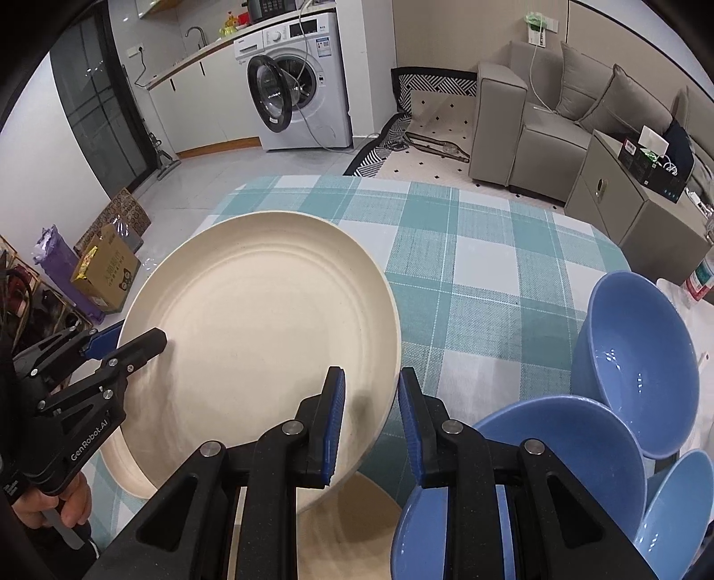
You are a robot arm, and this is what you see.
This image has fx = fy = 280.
distance from the spot at pixel x=470, y=239 to the sofa at x=536, y=121? No need to be exact. -> Roughly 105 cm
What's the camera's distance to the sofa at x=536, y=121? No need to be exact. -> Roughly 80 cm
Does the camera see the spot at pixel x=509, y=371 at a greater distance than the spot at pixel x=513, y=192? Write 1 for yes and 0 for no. -> 0
Checking: how far is the spot at pixel x=513, y=192 from the spot at pixel x=300, y=367? No need to be exact. -> Roughly 128 cm
how much further is the spot at pixel x=470, y=239 than the spot at pixel x=300, y=367 from the cam
No need to be exact. -> Roughly 15 cm
